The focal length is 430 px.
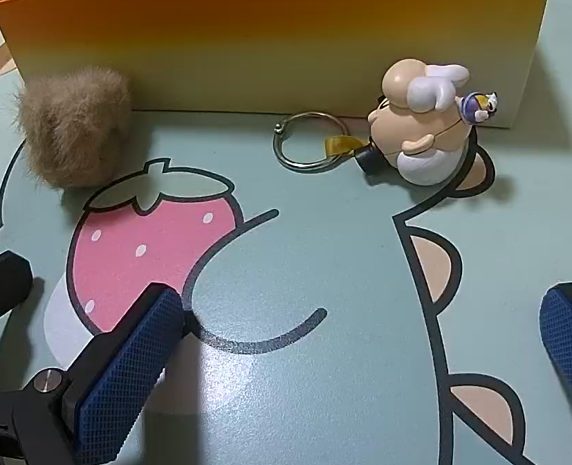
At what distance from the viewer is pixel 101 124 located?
0.437ft

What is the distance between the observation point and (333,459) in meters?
0.091

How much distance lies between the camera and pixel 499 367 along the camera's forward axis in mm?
97

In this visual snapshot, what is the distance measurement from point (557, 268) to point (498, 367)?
0.038 metres

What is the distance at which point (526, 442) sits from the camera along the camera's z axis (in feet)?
0.274

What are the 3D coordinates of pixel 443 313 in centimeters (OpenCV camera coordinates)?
(4.2, 2.3, 10.9)

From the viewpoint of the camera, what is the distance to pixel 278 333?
0.371ft

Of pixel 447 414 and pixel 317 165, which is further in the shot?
pixel 317 165

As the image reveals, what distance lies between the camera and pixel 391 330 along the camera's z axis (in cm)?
10.9

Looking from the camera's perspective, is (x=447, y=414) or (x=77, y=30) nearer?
(x=447, y=414)

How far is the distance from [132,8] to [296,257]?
0.348 ft

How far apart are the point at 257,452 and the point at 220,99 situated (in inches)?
5.03

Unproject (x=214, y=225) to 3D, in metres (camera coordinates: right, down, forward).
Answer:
(-0.023, -0.002, 0.138)

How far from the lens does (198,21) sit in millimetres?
133

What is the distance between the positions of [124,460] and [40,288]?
68 millimetres

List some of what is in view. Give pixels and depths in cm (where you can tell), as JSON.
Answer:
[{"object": "orange-to-cream box", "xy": [272, 35], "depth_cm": 13.2}, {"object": "metal ring", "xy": [306, 142]}, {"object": "tan fur pompom", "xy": [77, 129], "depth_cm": 12.6}, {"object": "cartoon figure keychain", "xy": [427, 129], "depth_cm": 11.5}]

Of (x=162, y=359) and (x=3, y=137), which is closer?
(x=162, y=359)

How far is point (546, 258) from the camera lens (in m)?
0.112
